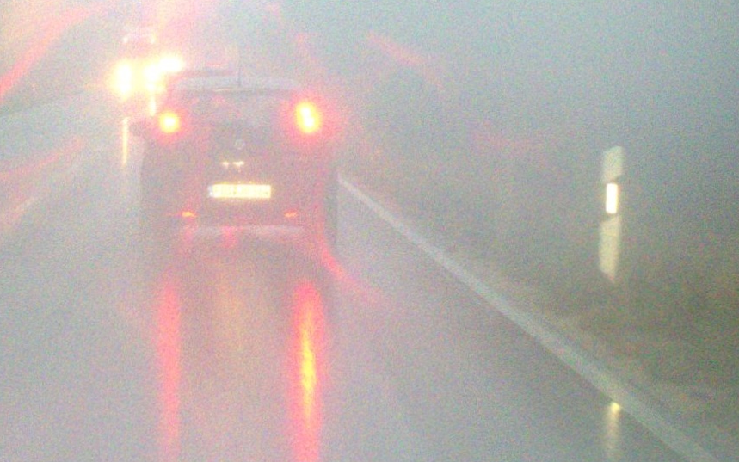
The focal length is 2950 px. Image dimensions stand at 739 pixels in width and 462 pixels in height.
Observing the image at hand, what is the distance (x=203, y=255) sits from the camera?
23.8 m

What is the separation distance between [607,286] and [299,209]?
203 inches

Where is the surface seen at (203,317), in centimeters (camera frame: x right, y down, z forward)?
(-134, 69, 2377)

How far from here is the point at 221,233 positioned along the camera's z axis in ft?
78.2

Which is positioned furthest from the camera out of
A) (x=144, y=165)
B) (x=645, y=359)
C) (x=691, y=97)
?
(x=144, y=165)

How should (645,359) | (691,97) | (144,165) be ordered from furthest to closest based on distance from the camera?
(144,165) > (691,97) > (645,359)

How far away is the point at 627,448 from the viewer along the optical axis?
752 inches

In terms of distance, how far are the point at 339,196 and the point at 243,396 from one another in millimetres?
1778

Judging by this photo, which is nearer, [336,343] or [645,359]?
[645,359]

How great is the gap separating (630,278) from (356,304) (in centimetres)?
516

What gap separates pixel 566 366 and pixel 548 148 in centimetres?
141

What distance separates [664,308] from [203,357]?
5845 mm

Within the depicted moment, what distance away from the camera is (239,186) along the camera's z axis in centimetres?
2378

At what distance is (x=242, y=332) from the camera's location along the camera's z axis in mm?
23773

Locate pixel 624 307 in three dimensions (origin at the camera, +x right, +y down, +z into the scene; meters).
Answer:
(1.63, 0.48, 19.01)

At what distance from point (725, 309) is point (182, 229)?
250 inches

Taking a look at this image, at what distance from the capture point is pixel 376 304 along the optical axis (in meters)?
23.9

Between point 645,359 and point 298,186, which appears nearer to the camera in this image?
point 645,359

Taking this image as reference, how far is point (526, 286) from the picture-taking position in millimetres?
19157

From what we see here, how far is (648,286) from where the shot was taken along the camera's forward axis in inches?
749

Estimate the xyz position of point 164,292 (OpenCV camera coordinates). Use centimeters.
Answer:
(-166, 50, 2387)

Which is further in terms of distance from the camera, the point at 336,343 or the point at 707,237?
the point at 336,343

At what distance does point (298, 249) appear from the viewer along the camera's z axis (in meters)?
23.8
